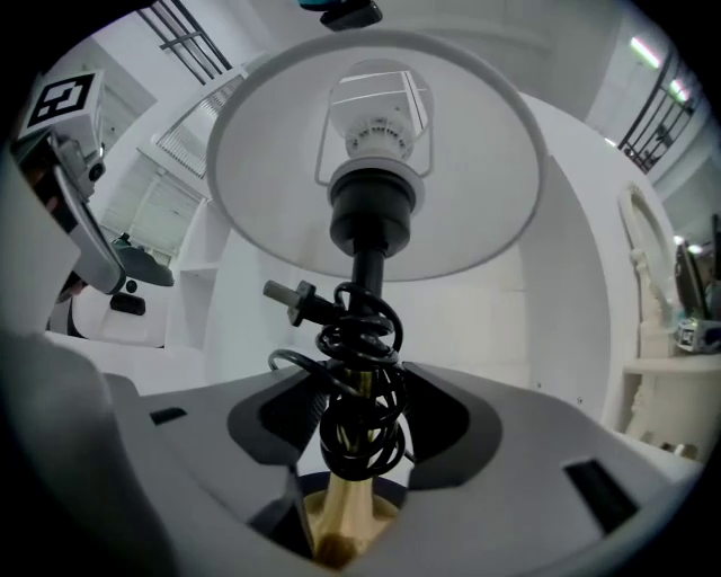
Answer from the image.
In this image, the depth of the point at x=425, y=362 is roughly 399 millimeters.
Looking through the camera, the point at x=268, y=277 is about 448 millimeters away.
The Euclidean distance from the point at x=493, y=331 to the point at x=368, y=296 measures 455 millimeters.
